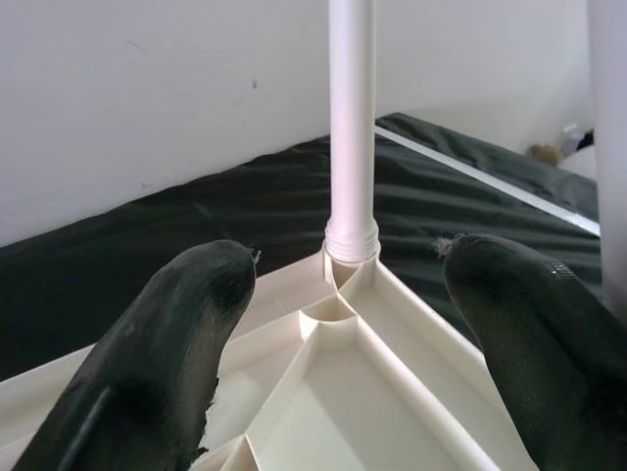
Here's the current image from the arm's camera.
i need the depth for pixel 187,299
No need to be exact.
Answer: 7 centimeters
Depth of pixel 403,122 minus depth of pixel 320,389? No need to be exact.
Answer: 52 centimeters
Work out how far pixel 373,330 is from the camera's viewpoint. No need to be exact.
Answer: 34 centimeters
